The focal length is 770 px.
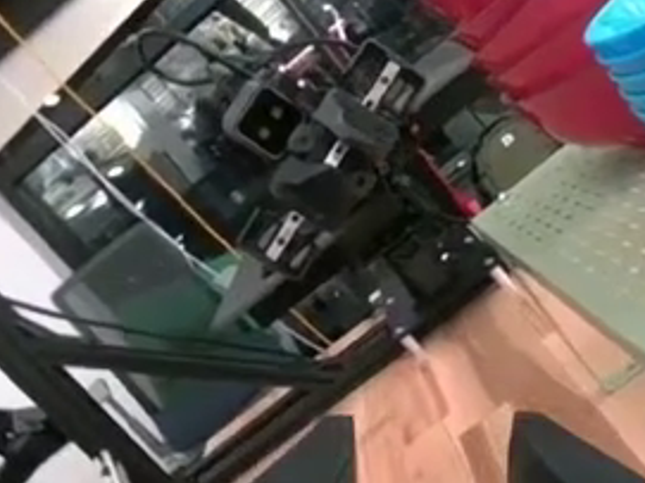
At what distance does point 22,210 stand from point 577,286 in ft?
12.512

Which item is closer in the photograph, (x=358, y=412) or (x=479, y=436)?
(x=479, y=436)

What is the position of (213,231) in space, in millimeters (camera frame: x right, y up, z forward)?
(-535, 40, 3872)

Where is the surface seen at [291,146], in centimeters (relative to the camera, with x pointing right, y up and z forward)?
(-2.3, 7.2, 60.5)

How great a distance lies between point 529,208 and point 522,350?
0.229m

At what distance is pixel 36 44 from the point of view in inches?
129.25

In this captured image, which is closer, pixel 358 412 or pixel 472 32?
pixel 472 32

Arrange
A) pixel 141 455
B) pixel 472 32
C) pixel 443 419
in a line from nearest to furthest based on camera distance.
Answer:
pixel 472 32, pixel 443 419, pixel 141 455

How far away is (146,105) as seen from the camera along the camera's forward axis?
3764mm

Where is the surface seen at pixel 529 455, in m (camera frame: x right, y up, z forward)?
(0.025, -0.026, 0.089)

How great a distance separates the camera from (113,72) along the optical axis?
3.443 meters

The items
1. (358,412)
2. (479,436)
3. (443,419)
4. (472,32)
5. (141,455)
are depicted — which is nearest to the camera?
(472,32)

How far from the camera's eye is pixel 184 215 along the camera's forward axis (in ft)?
12.670

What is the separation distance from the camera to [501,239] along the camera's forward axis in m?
0.368

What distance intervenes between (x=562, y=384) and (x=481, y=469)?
0.078 metres

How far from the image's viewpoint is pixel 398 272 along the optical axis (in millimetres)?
773

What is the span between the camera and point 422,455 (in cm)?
55.3

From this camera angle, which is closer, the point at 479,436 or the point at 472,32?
the point at 472,32

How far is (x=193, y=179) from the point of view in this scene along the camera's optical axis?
3842mm

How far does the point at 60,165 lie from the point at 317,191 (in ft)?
11.320

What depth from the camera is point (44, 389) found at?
30.63 inches

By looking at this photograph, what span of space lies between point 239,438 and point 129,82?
311.9 centimetres
